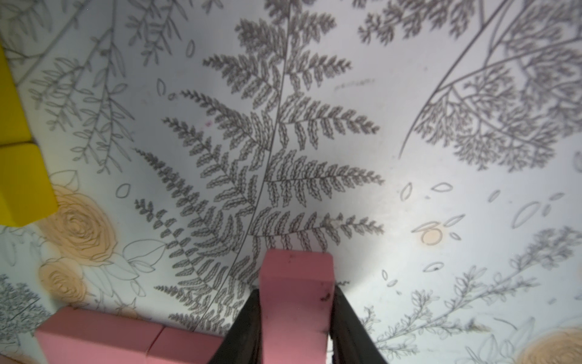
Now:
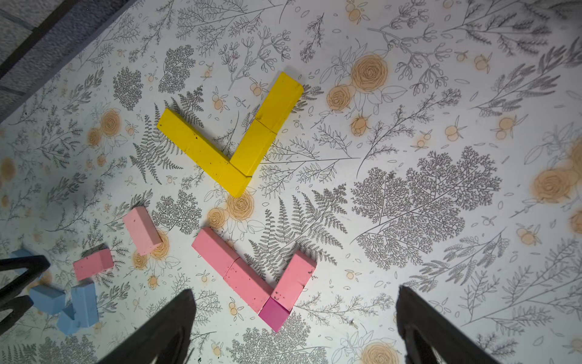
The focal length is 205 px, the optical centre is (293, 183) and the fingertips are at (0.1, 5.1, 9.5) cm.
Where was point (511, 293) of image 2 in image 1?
out of view
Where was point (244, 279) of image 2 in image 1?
out of view
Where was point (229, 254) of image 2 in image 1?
[134, 339]
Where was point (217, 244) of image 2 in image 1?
[96, 336]
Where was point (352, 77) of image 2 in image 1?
out of view
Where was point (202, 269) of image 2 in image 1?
out of view
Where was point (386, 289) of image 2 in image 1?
[552, 216]
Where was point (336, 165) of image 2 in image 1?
out of view
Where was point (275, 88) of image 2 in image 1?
out of view
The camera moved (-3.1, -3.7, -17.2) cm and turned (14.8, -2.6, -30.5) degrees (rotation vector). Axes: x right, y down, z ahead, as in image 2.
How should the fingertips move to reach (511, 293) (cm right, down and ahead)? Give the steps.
Match in image 1: out of view, so can't triangulate
Estimated depth ≈ 20.4 cm
Right of the camera ≈ 21.8 cm
Down from the camera ≈ 10.3 cm
Offset = (right, down, depth) - fingertips = (21.8, 10.3, 20.4) - (0.1, 5.1, 9.5) = (21.7, 5.2, 10.9) cm
Is that point where the fingertips would close? no
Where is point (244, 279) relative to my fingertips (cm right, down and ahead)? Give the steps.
Match in image 1: out of view, so can't triangulate
Estimated depth ≈ 25.7 cm
Right of the camera ≈ -6.2 cm
Down from the camera ≈ 11.3 cm
Offset = (right, down, depth) - fingertips = (-6.2, 11.3, 25.7) - (0.1, 5.1, 9.5) = (-6.3, 6.2, 16.2) cm
Is that point where the fingertips would close? no
